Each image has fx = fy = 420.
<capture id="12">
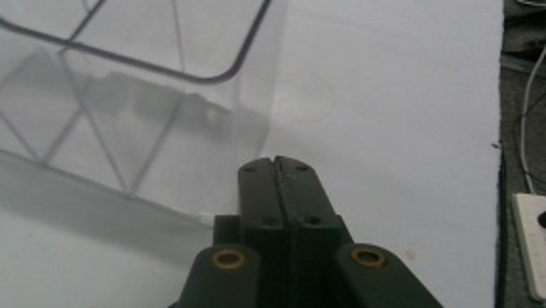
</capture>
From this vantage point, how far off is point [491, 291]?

16.0 cm

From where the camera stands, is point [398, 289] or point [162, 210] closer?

point [398, 289]

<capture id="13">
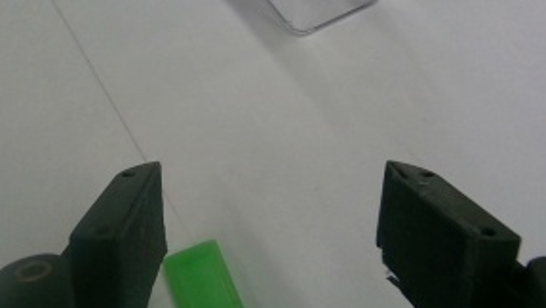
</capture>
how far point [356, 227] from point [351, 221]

0.3 cm

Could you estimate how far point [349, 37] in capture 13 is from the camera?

23.6 cm

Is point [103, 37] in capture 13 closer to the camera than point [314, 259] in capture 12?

no

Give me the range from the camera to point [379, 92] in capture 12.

20.7 cm

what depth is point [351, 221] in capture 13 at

18.9 cm

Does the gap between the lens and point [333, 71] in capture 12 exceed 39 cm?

no

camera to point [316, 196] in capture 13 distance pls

19.3 cm

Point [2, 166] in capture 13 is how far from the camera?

18.7 cm

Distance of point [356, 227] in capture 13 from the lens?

18.8 cm

